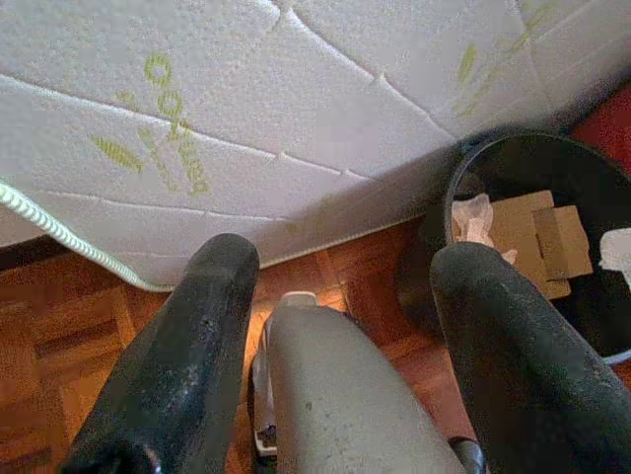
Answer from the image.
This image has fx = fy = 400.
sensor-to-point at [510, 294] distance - 0.072 m
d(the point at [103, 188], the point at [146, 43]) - 0.134 m
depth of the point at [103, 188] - 0.290 m
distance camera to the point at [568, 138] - 0.465 m
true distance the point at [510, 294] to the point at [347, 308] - 0.593 m
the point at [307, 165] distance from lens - 0.366 m
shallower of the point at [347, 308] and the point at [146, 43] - The point at [146, 43]
